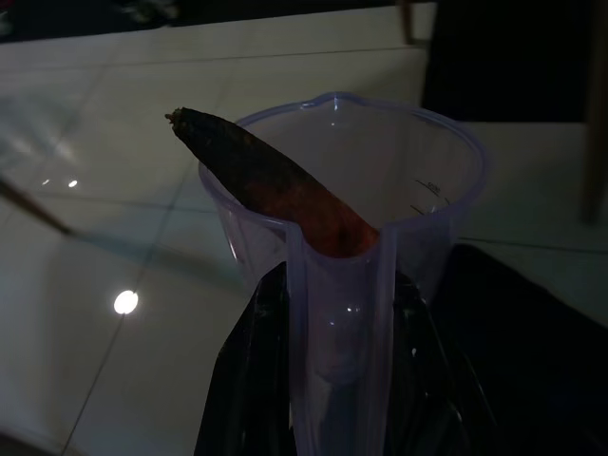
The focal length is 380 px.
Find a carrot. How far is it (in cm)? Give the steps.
Pixel: (266, 186)
Endpoints: (250, 209), (286, 157)
Apparent size = sqrt((286 - 250)^2 + (209 - 157)^2) = 63 px
Actual size: about 1.9 cm
Distance = focal length * actual size / apparent size = 380 * 1.9 / 63 = 11.5 cm
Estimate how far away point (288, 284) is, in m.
0.085
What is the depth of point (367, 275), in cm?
8.8
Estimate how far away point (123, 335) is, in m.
0.845
